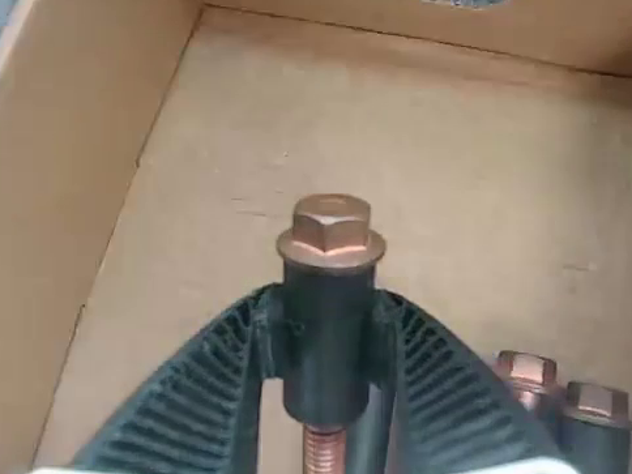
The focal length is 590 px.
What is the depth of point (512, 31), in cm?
20.3
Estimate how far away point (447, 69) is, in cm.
21.5
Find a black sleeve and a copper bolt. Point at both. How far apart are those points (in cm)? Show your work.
Black sleeve: pixel (324, 357), depth ~ 11.8 cm
Copper bolt: pixel (332, 230), depth ~ 11.1 cm
Gap across the image ~ 2.6 cm
Depth gap = 11.8 - 11.1 = 0.7 cm
Straight-line distance = sqrt(gap across the image**2 + depth gap**2) = sqrt(2.6**2 + 0.7**2) = 2.7 cm
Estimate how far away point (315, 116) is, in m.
0.22
